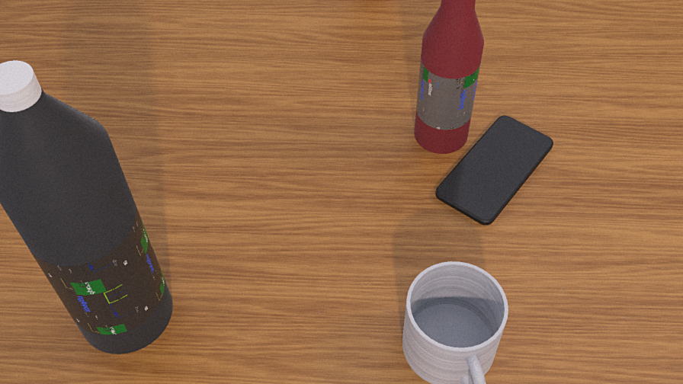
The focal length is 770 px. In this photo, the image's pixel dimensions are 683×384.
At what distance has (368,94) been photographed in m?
0.90

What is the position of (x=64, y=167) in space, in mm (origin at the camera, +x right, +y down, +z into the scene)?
(-186, -17, 519)

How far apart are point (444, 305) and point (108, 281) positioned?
12.11 inches

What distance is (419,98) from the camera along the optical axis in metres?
0.81

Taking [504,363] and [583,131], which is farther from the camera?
[583,131]

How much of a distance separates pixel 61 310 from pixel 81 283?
0.15m

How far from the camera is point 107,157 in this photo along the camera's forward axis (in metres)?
0.55

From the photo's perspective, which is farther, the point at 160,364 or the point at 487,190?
the point at 487,190

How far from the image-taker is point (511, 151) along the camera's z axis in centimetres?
83.7

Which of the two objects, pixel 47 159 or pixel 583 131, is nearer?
pixel 47 159

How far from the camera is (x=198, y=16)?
99.0 cm

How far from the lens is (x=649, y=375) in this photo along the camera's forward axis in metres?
0.69

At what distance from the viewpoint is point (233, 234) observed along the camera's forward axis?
787 mm

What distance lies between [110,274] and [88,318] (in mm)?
68

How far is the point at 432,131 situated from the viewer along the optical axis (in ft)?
2.70

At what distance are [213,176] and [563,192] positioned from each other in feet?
1.22

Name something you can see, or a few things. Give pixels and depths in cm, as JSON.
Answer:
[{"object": "phone", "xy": [494, 170], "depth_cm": 82.2}, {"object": "bottle", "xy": [78, 216], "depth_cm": 54.4}]

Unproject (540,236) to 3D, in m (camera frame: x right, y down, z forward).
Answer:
(0.201, 0.045, 0.780)
